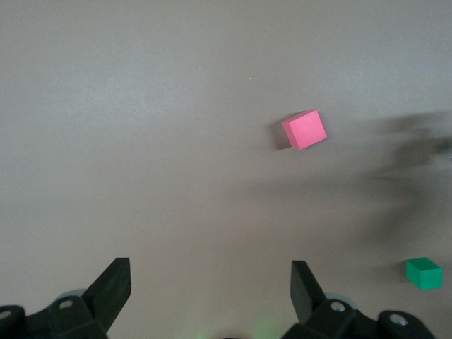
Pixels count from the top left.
forward gap from fingertips along the approach axis to the pink foam cube at [305, 131] (centimetres):
38
gripper-frame up/down to the pink foam cube at [305, 131] (centimetres; count up as positive):
+11
lateral gap from the jaws to the pink foam cube at [305, 131] (centimetres; positive means right):
+16
